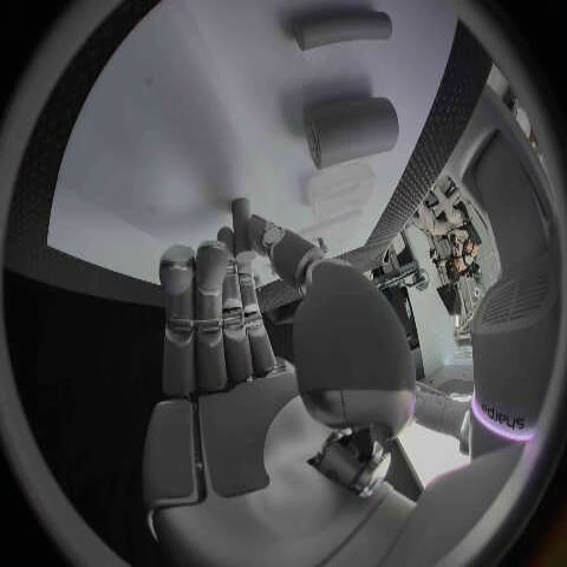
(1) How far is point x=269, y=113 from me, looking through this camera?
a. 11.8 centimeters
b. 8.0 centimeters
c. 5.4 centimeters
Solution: b
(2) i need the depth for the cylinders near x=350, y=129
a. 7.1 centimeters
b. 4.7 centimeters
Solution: a
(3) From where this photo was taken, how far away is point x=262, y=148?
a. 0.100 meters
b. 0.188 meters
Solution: a
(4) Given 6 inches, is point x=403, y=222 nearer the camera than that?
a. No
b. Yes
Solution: a
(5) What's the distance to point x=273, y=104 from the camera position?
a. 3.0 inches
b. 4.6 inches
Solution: a
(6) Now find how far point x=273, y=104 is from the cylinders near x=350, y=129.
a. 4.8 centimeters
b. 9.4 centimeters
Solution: a
